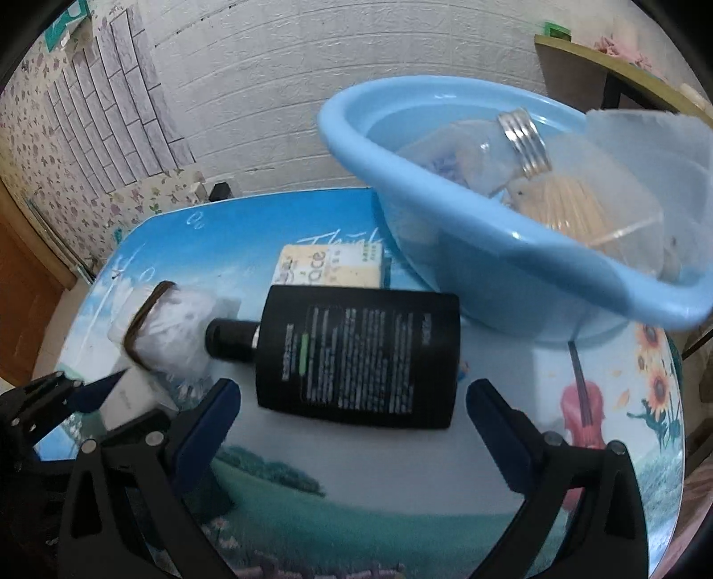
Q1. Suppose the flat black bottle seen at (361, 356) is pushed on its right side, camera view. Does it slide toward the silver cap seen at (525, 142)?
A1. no

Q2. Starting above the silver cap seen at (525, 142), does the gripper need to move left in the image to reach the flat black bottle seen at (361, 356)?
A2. yes

